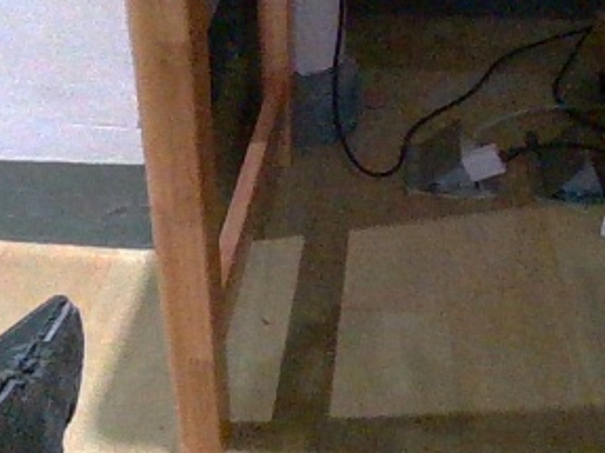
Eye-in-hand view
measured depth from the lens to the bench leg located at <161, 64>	49.7cm
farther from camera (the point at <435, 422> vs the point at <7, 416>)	the point at <435, 422>
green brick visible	false
